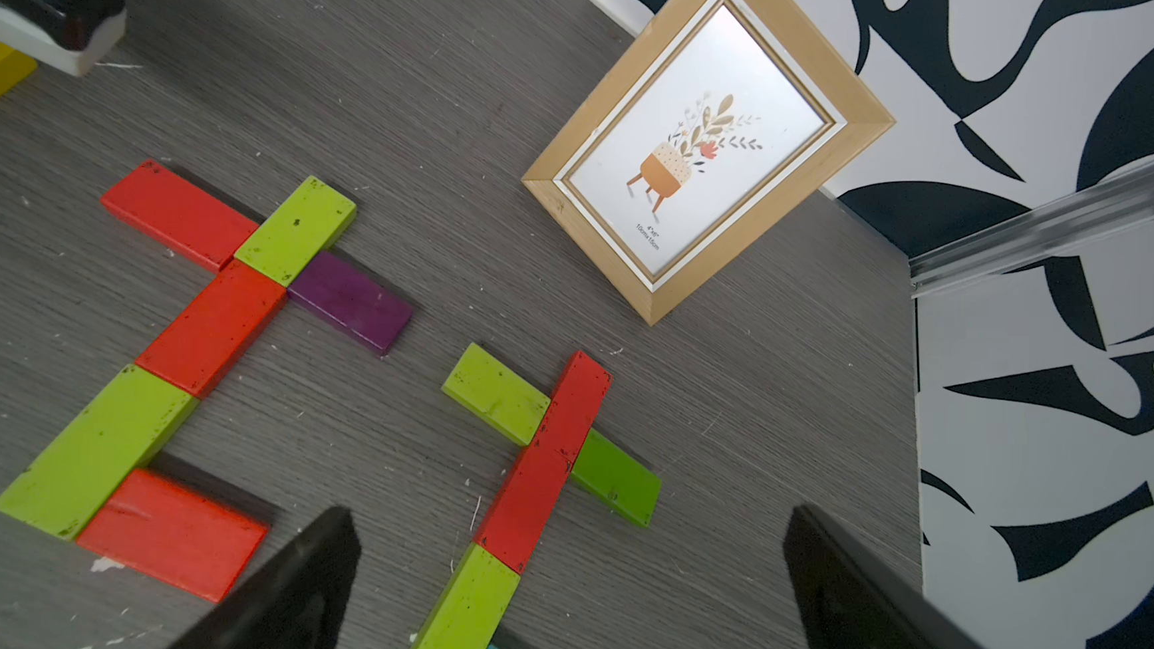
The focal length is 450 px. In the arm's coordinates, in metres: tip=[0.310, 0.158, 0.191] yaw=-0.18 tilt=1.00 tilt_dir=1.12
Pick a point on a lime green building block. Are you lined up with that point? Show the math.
Lime green building block: at (450, 644)
Spot straight below the gripper: (452, 521)
Gap right in the image ~ 0.005 m
Gap up in the image ~ -0.048 m
Image right, in the arm's axes = (cos(yaw), sin(yaw)) = (cos(-0.18), sin(-0.18)) = (0.984, -0.179)
Image up, in the arm's axes = (-sin(yaw), cos(yaw)) = (0.179, 0.984)
Move = gap right * image right + gap up * image up = 0.005 * (0.984, -0.179) + (-0.048) * (0.179, 0.984) = (-0.004, -0.048) m
Target = tip + move = (0.310, 0.158) + (-0.004, -0.048) = (0.306, 0.110) m
Length of the move = sqrt((-0.004)**2 + (-0.048)**2) = 0.048 m
Lined up (within 0.02 m)? 0.048 >= 0.02, so no
